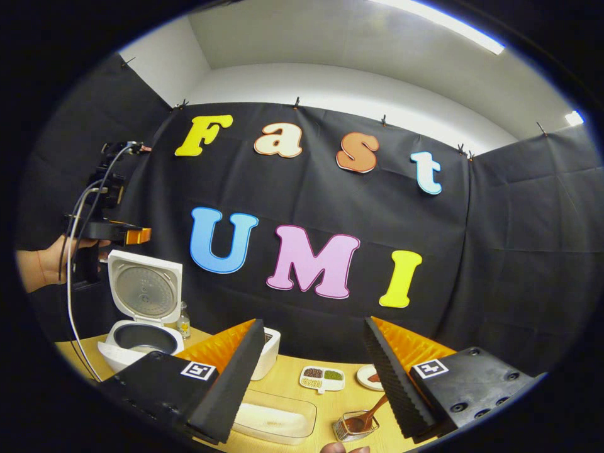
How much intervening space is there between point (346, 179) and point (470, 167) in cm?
86.7

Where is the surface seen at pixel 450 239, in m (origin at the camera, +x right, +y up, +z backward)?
(0.762, -0.072, -0.836)

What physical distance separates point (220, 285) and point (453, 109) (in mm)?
2177

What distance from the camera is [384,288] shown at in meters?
0.811

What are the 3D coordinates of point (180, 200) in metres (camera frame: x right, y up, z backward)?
(-0.598, 0.147, -0.858)

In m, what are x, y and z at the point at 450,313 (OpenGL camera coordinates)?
(0.762, -0.510, -0.744)

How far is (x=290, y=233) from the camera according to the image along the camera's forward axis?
33.91 inches

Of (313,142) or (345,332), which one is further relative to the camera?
(313,142)

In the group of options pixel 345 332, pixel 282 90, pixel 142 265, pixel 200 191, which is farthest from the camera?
pixel 282 90

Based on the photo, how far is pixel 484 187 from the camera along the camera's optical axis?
2.514 ft

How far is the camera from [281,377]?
0.508 m

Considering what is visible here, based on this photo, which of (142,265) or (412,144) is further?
(412,144)

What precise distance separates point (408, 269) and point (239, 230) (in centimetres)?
80.0

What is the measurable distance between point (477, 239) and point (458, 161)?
560 mm

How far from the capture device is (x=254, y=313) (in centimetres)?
81.4

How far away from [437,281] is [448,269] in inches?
3.92

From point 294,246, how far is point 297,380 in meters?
0.614

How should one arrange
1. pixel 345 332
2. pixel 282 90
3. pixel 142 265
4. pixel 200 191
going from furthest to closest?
pixel 282 90 → pixel 200 191 → pixel 345 332 → pixel 142 265

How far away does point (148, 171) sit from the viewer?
2.687ft

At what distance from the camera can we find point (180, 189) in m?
0.860

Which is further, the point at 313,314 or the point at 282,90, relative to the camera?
the point at 282,90

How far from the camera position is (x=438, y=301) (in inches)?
31.09

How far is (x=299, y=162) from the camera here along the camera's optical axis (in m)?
0.916
